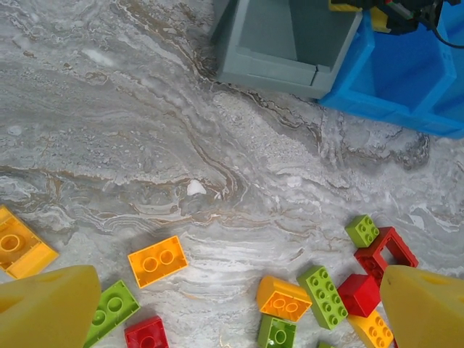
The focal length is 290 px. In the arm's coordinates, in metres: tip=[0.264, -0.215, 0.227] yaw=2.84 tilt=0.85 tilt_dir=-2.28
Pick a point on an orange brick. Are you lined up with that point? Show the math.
Orange brick: pixel (156, 261)
Going straight down, the gripper lands at: (154, 273)
Error right in the image ≈ 0.001 m
Error up in the image ≈ 0.011 m
Image right, in the arm's axes = (cos(yaw), sin(yaw)) = (cos(2.84), sin(2.84)) = (-0.955, 0.297)
Image up, in the arm's axes = (-sin(yaw), cos(yaw)) = (-0.297, -0.955)
Move = error right × image right + error up × image up = 0.001 × (-0.955, 0.297) + 0.011 × (-0.297, -0.955) = (-0.004, -0.010) m
New position = tip + move = (0.264, -0.215) + (-0.004, -0.010) = (0.260, -0.225) m
Distance to move = √((-0.004)² + (-0.010)²) = 0.011 m
Lined up (within 0.02 m)? 0.011 < 0.02, so yes
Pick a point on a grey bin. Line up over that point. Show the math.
Grey bin: pixel (287, 46)
Going straight down, the gripper lands at: (154, 273)
Error right in the image ≈ 0.165 m
Error up in the image ≈ 0.315 m
Image right, in the arm's axes = (cos(yaw), sin(yaw)) = (cos(2.84), sin(2.84)) = (-0.955, 0.297)
Image up, in the arm's axes = (-sin(yaw), cos(yaw)) = (-0.297, -0.955)
Move = error right × image right + error up × image up = 0.165 × (-0.955, 0.297) + 0.315 × (-0.297, -0.955) = (-0.251, -0.252) m
New position = tip + move = (0.264, -0.215) + (-0.251, -0.252) = (0.013, -0.467) m
Distance to move = √((-0.251)² + (-0.252)²) = 0.356 m
Lined up already (within 0.02 m)? 0.356 ≥ 0.02, so no
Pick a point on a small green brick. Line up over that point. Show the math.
Small green brick: pixel (278, 333)
Going straight down, the gripper lands at: (154, 273)
Error right in the image ≈ 0.132 m
Error up in the image ≈ -0.061 m
Image right, in the arm's axes = (cos(yaw), sin(yaw)) = (cos(2.84), sin(2.84)) = (-0.955, 0.297)
Image up, in the arm's axes = (-sin(yaw), cos(yaw)) = (-0.297, -0.955)
Move = error right × image right + error up × image up = 0.132 × (-0.955, 0.297) + (-0.061) × (-0.297, -0.955) = (-0.108, 0.097) m
New position = tip + move = (0.264, -0.215) + (-0.108, 0.097) = (0.156, -0.118) m
Distance to move = √((-0.108)² + 0.097²) = 0.145 m
Lined up already (within 0.02 m)? 0.145 ≥ 0.02, so no
